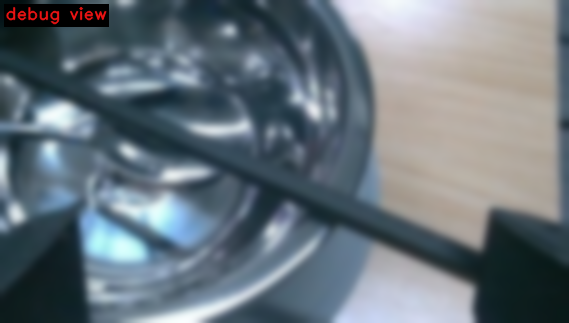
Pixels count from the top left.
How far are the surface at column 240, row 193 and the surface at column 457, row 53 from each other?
Just about 11.1 cm.
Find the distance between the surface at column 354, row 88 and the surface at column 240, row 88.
The distance is about 4.9 cm.
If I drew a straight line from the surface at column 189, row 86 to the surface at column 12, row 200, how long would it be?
About 6.8 cm, straight-line.
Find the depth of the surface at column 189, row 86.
It's 17.0 cm away.
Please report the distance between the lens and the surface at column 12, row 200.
I'd say 14.6 cm.
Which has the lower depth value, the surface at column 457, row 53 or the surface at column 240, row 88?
The surface at column 240, row 88 is nearer the lens.
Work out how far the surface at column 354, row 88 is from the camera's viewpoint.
It's 13.2 cm away.
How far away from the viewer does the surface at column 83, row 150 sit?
Somewhere near 16.2 cm.
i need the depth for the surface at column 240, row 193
16.0 cm, roughly.
